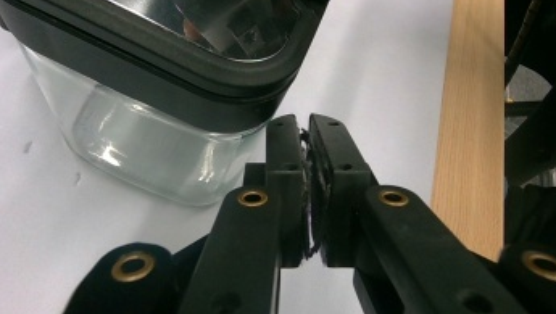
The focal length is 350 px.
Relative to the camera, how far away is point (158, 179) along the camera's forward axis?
13.9cm

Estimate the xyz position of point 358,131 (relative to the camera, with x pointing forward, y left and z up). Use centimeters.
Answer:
(19.5, -4.5, 1.4)

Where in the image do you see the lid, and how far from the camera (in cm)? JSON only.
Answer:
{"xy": [161, 45], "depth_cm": 7.1}

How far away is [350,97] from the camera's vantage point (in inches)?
8.06

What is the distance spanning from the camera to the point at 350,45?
0.226 metres

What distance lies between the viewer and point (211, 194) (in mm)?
145

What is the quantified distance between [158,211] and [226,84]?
86 millimetres

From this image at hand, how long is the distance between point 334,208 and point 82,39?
2.39 inches

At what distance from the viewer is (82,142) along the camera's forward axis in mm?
137

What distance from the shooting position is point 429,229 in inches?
1.95

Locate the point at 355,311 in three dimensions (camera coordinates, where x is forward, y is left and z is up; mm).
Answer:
(149, -33, -66)

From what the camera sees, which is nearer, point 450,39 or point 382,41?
point 382,41

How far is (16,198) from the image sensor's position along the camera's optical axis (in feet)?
0.419

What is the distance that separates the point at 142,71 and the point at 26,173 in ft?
0.308

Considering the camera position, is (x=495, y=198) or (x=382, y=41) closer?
(x=495, y=198)

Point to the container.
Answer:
[153, 145]

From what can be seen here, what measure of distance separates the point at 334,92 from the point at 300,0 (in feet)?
0.361

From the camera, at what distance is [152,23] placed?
0.230ft

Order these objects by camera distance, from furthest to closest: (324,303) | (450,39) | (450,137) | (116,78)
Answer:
1. (450,39)
2. (450,137)
3. (324,303)
4. (116,78)
